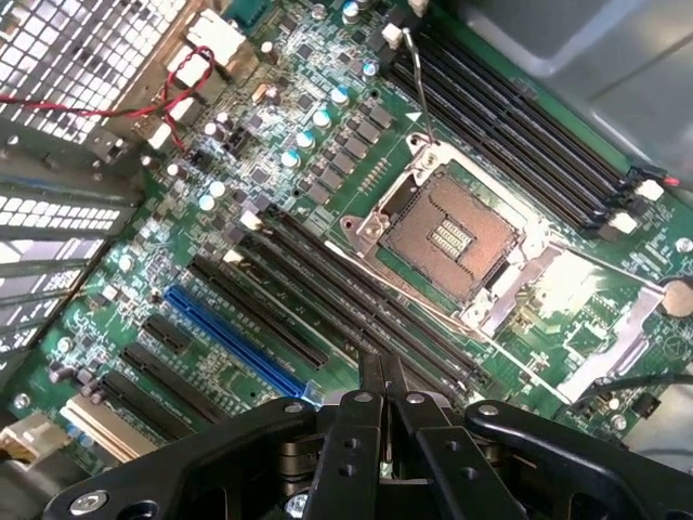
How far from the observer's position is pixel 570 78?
0.669 ft

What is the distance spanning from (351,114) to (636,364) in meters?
0.203

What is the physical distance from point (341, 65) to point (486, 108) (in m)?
0.080

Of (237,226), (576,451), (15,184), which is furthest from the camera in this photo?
(237,226)

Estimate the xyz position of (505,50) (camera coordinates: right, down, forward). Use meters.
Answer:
(0.083, -0.112, 0.220)

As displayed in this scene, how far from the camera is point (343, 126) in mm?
226

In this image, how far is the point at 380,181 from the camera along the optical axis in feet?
0.744

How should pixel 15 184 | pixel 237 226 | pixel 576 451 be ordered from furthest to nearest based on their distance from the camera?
pixel 237 226 > pixel 15 184 > pixel 576 451

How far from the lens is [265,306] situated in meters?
0.232

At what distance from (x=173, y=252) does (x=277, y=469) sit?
16.0 cm

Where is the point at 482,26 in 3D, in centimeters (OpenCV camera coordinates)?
(7.0, -12.3, 21.8)

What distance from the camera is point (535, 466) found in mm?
98

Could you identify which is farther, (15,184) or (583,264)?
(583,264)

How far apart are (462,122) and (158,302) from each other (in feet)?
0.623

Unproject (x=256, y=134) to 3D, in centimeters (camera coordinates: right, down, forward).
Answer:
(-4.8, -7.0, 22.8)

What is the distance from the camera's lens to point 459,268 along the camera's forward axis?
0.226 m

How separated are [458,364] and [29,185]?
0.207 m

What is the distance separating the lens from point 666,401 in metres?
0.227

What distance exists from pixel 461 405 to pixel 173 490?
0.576ft

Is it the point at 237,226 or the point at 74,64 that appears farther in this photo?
the point at 237,226

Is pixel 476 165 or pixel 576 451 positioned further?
pixel 476 165

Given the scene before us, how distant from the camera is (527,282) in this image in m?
0.218

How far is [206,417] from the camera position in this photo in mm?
229
